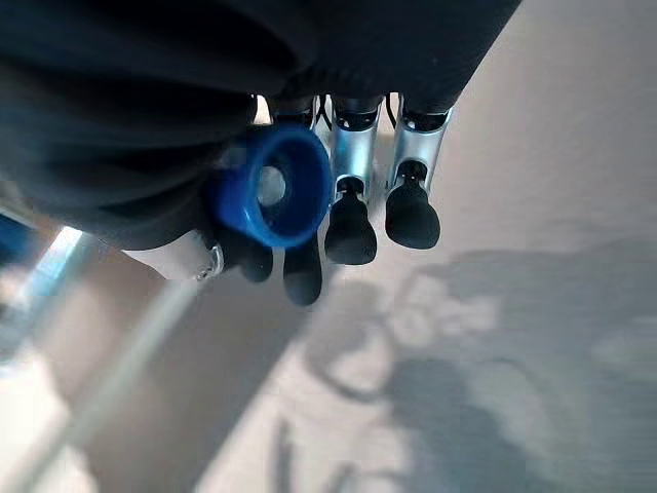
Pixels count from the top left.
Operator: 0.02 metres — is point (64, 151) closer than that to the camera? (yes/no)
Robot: no
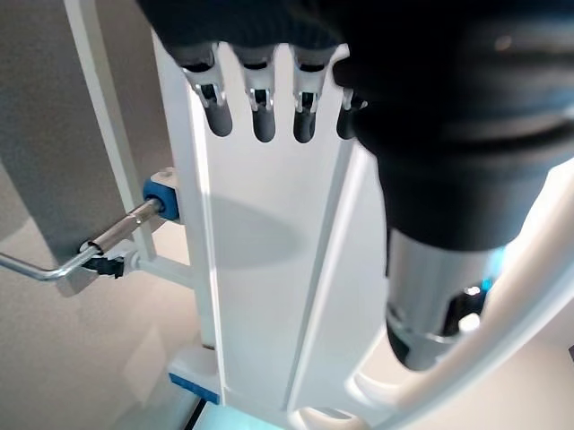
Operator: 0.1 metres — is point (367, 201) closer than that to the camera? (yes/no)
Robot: no
